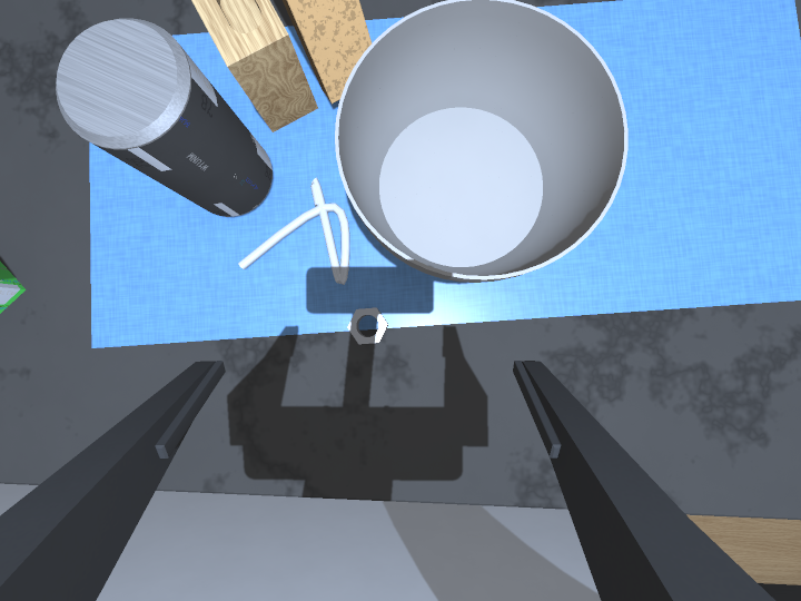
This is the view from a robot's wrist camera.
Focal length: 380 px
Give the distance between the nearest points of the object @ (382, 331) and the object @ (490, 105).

Around 4.3 centimeters.

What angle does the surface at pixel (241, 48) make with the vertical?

Around 90 deg.

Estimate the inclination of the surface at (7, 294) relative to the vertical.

Around 0 deg.

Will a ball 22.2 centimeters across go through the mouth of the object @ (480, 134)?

No.

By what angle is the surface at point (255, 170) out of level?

Around 90 deg.

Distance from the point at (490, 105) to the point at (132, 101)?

Around 22.8 centimeters.

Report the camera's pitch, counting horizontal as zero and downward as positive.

Around 86 deg.

